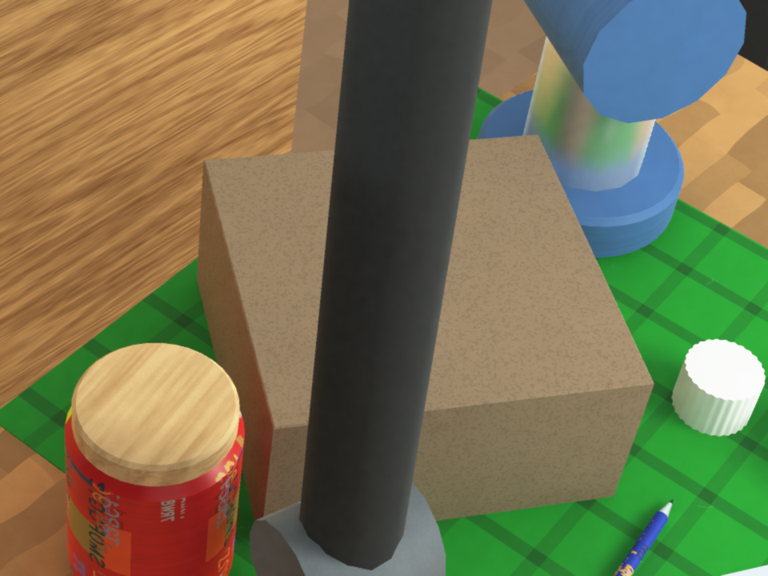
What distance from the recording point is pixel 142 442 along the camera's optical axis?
0.74 m

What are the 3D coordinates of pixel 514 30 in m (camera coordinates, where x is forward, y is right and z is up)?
(2.256, 0.177, 0.350)

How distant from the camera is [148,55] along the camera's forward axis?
1389 millimetres

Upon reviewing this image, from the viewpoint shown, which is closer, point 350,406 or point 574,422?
point 350,406

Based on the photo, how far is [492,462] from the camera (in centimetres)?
85.8

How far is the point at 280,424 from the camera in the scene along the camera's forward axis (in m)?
0.79

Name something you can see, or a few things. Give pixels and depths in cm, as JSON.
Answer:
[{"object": "jar", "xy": [153, 465], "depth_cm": 73.6}]

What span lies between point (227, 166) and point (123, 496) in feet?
0.78

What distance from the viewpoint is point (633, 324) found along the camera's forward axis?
100.6 centimetres

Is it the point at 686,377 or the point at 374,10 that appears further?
the point at 686,377

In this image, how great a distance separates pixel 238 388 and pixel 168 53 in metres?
0.60

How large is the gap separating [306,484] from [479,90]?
51.0 centimetres

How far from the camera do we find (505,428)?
83.9 cm

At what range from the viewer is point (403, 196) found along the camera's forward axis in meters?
0.57

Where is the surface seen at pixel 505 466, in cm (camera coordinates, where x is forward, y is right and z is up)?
(86.4, 6.3, -9.3)

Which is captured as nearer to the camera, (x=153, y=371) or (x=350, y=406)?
(x=350, y=406)

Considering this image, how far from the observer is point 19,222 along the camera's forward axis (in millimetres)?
1380

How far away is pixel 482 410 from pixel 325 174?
0.585 feet
